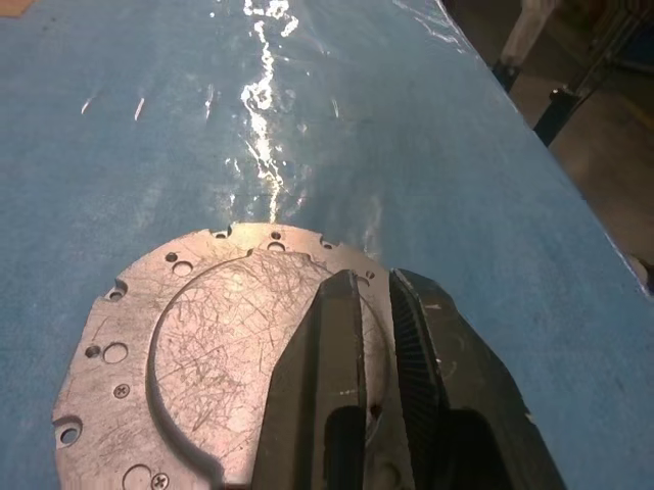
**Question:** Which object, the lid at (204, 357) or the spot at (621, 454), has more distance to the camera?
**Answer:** The spot at (621, 454)

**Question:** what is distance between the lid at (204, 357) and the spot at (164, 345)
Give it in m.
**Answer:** About 0.01 meters

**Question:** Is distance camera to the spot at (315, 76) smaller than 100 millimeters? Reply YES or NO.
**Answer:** NO

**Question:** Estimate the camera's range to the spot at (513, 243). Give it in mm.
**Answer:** About 214 millimeters

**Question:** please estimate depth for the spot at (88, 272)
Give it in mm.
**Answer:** About 146 millimeters

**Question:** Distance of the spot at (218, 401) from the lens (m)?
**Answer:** About 0.09 meters

